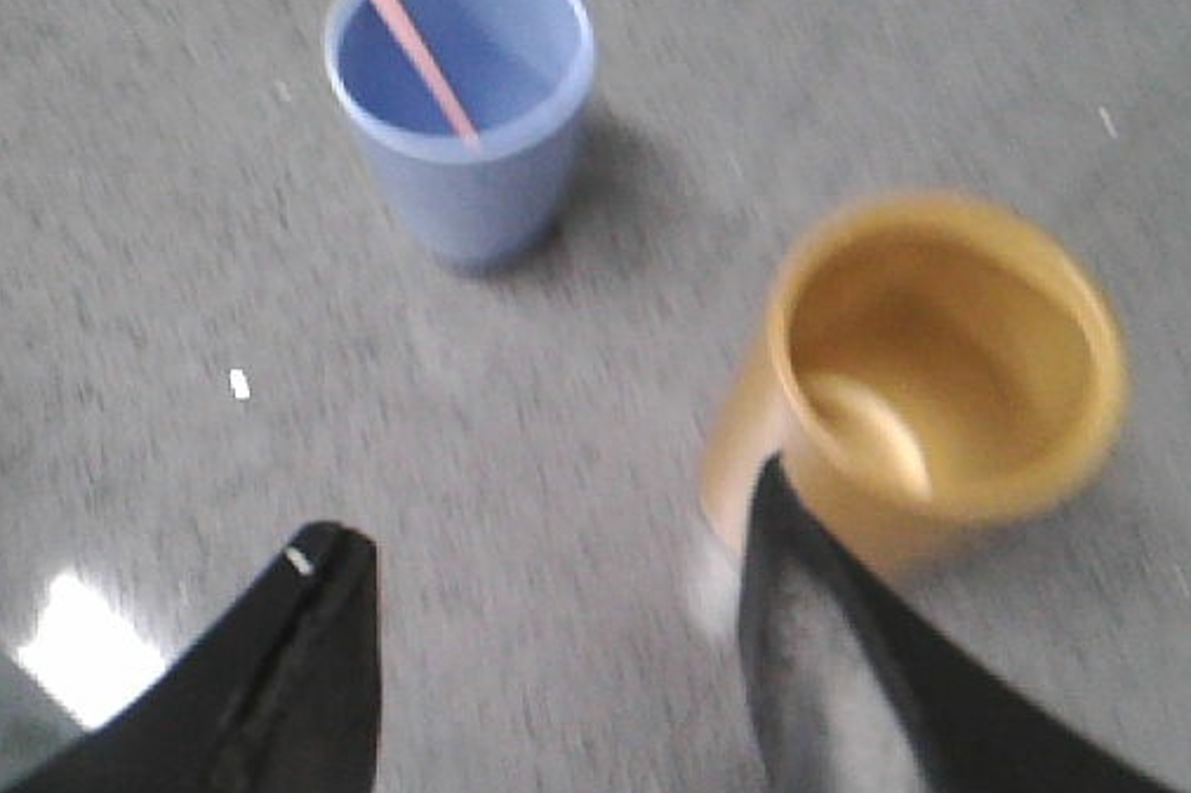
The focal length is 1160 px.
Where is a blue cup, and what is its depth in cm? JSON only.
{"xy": [502, 20], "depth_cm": 37.8}
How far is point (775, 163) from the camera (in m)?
0.448
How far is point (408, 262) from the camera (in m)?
0.430
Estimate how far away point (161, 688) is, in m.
0.083
